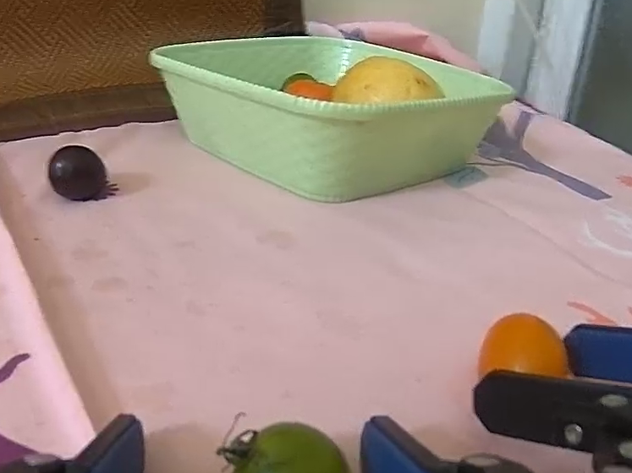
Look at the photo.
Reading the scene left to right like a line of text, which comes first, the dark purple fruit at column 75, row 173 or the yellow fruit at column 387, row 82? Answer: the dark purple fruit
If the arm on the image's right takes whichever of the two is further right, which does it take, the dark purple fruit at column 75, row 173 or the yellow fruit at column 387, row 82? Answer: the yellow fruit
